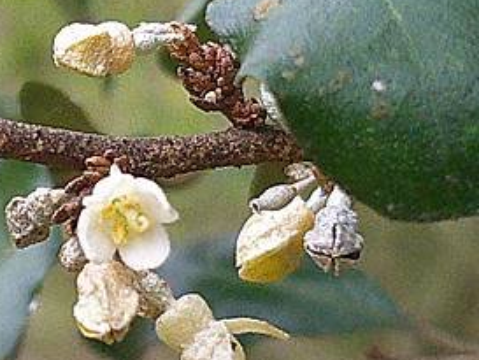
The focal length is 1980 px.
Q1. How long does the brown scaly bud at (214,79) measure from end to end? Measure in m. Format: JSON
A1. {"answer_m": 0.013}

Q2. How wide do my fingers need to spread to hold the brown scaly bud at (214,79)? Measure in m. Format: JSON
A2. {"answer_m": 0.006}

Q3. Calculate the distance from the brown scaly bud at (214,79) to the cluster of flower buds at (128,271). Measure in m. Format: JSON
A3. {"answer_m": 0.021}

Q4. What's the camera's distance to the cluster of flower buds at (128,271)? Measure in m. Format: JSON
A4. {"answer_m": 0.194}

